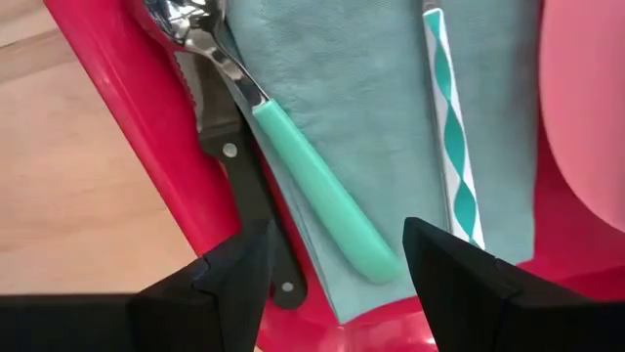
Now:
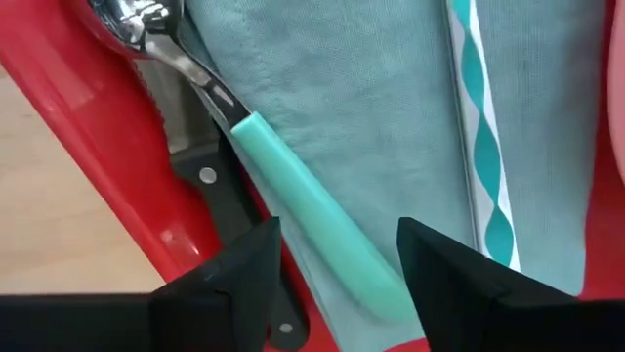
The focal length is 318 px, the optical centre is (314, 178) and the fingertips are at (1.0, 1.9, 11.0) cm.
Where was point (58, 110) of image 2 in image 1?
[111, 85]
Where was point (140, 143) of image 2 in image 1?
[175, 123]
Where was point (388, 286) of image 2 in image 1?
[378, 253]
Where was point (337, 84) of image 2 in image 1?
[338, 78]
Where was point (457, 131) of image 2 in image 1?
[431, 119]
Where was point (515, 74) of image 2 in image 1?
[475, 76]
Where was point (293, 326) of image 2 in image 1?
[294, 285]
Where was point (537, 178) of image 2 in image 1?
[494, 159]
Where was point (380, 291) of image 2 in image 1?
[371, 257]
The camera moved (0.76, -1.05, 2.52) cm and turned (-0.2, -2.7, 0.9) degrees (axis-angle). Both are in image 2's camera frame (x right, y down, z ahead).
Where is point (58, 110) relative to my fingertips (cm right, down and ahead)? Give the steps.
Same point in image 1: (111, 85)
Lens distortion: small
Without the rotation = (111, 85) rotated by (0.2, 2.7, -0.9) degrees = (130, 89)
Parallax in x = 130 - 58 = 72 px
Pixels from centre = 130 - 314 = -184 px
Depth = (focal length * move right - pixels from centre * move ahead) / parallax = (318 * 0.76 - (-184) * 2.52) / 72 = (241.68 - (-463.68)) / 72 = 705.36 / 72 = 9.8 cm
Right of the camera ≈ -8.1 cm
Down from the camera ≈ -2.1 cm
From the fingertips = (right, down, depth) - fingertips = (-8.1, -2.1, 9.8) - (1.0, 1.9, 11.0) = (-9.1, -4.0, -1.2) cm
Between the fingers? no
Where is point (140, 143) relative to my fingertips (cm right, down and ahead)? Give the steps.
Same point in image 1: (175, 123)
Lens distortion: small
Without the rotation = (175, 123) rotated by (0.2, 2.7, -0.9) degrees = (192, 125)
Parallax in x = 192 - 140 = 52 px
Pixels from centre = 192 - 314 = -122 px
Depth = (focal length * move right - pixels from centre * move ahead) / parallax = (318 * 0.76 - (-122) * 2.52) / 52 = (241.68 - (-307.44)) / 52 = 549.12 / 52 = 10.6 cm
Right of the camera = (x - centre x) * depth / focal length = (140 - 314) * 10.6 / 318 = -5.8 cm
Down from the camera = (y - centre y) * depth / focal length = (143 - 178) * 10.6 / 318 = -1.2 cm
From the fingertips = (right, down, depth) - fingertips = (-5.8, -1.2, 10.6) - (1.0, 1.9, 11.0) = (-6.8, -3.1, -0.4) cm
Between the fingers? no
